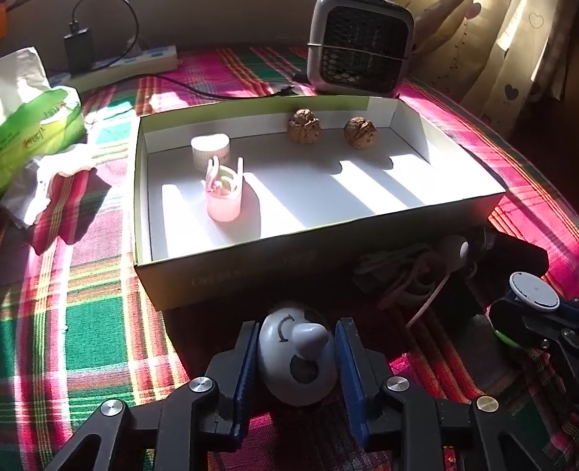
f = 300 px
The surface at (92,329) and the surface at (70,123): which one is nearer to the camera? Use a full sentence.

In the depth comparison of the surface at (92,329) and the surface at (70,123), the closer one is the surface at (92,329).

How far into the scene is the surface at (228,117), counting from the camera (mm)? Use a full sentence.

In camera coordinates, the surface at (228,117) has a depth of 224 millimeters.

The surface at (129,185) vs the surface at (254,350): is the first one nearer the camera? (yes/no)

No

